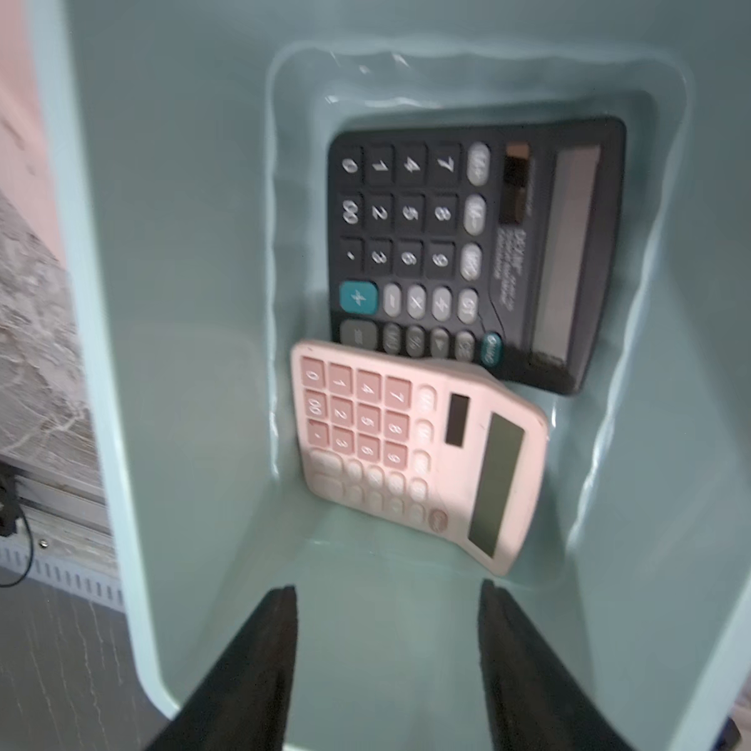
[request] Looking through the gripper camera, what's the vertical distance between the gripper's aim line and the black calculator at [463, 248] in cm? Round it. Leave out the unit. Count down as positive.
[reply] -5
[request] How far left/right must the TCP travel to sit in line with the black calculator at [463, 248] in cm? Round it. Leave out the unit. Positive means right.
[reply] +3
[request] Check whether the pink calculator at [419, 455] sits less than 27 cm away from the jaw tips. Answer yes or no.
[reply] yes
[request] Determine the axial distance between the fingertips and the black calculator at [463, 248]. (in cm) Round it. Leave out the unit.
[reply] 15
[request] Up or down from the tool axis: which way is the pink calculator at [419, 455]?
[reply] down
